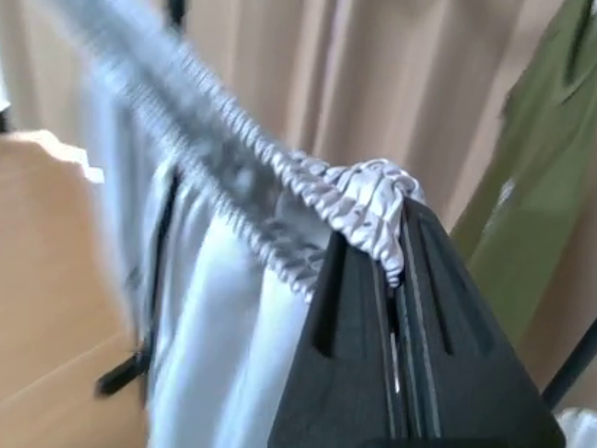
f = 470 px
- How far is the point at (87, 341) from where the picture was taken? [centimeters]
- I'd say 114.3 centimeters.
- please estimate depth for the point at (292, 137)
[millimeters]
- That's 957 millimeters.
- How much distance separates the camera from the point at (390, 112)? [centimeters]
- Roughly 80.9 centimeters.
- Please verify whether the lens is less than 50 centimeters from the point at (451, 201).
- No
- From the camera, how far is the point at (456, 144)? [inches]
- It's 29.8 inches away.
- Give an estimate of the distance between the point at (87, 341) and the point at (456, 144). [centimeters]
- That's roughly 93.4 centimeters.
